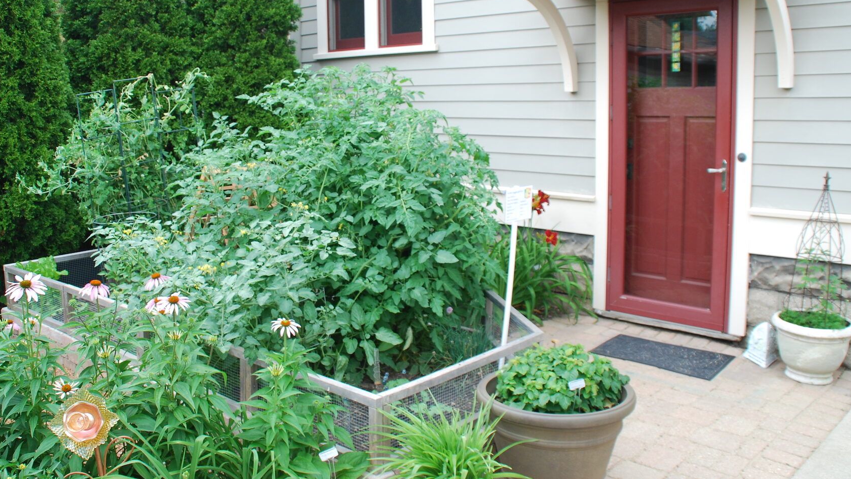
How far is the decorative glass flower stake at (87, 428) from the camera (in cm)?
226.2
